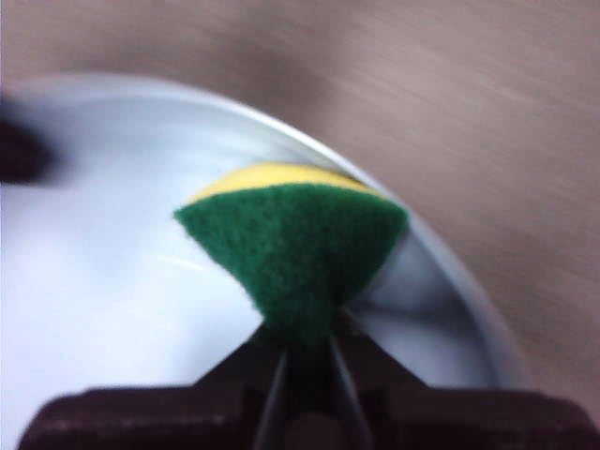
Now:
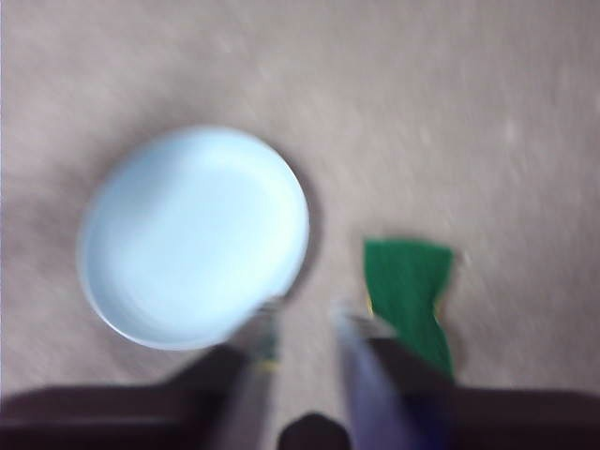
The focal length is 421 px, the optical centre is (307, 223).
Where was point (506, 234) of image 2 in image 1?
out of view
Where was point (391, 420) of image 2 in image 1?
on the gripper
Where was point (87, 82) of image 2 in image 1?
out of view
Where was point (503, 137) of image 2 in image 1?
out of view
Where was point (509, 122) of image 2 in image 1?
out of view
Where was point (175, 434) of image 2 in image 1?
on the gripper
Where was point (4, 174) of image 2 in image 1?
out of view
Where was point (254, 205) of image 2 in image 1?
hidden
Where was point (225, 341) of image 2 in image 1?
on the gripper
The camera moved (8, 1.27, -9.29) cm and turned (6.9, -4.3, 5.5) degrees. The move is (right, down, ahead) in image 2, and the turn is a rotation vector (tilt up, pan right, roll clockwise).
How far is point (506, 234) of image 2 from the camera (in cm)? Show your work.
Match in image 1: out of view, so can't triangulate
Depth by eye ≈ 34.8 cm
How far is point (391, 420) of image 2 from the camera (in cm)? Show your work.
Match in image 1: it moves with the camera, so can't triangulate
Depth by eye ≈ 8.0 cm
